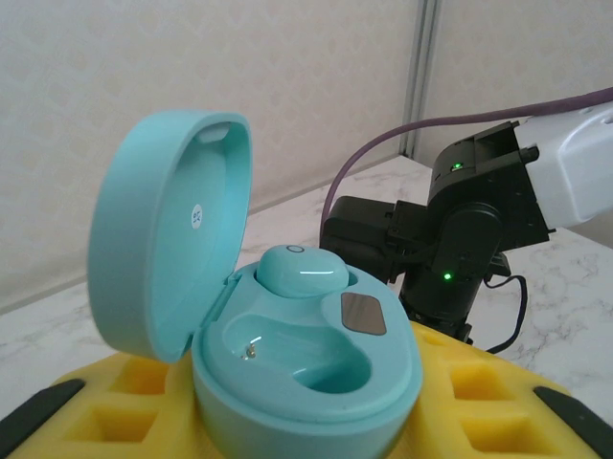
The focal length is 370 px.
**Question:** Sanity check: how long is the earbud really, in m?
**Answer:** About 0.021 metres.

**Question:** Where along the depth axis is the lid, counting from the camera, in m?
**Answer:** About 0.068 metres.

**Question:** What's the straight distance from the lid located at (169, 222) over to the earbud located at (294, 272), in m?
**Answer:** About 0.027 metres.

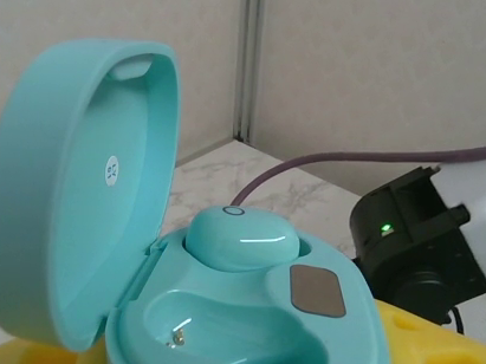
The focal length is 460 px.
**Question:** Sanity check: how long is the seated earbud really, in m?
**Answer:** About 0.021 metres.

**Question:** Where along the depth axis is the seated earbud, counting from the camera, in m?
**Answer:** About 0.079 metres.

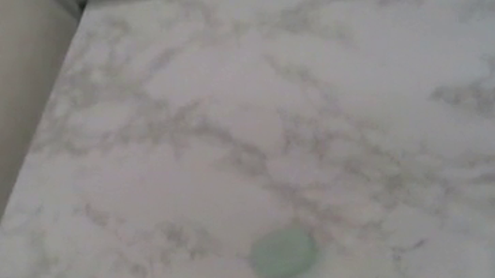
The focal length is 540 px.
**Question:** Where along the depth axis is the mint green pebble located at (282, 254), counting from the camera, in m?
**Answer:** About 0.503 metres.

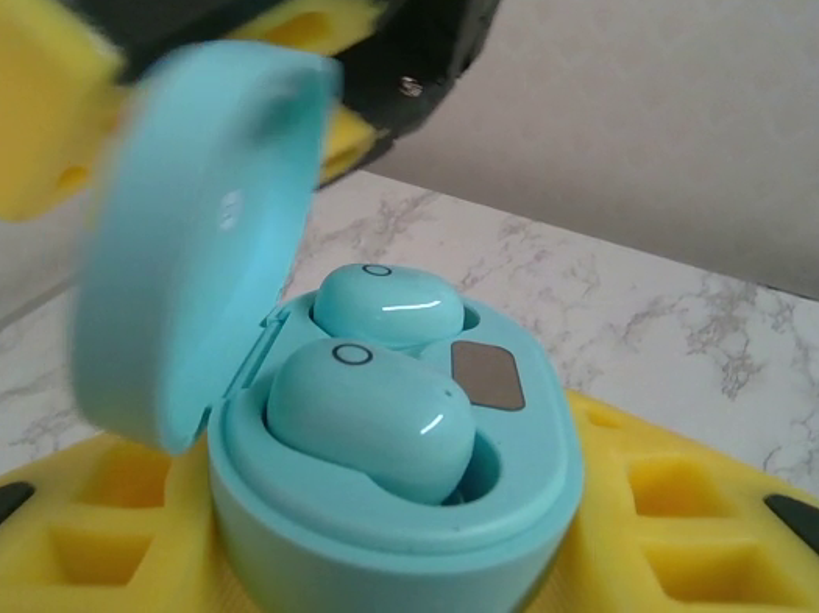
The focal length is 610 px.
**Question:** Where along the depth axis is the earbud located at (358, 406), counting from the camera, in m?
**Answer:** About 0.055 metres.

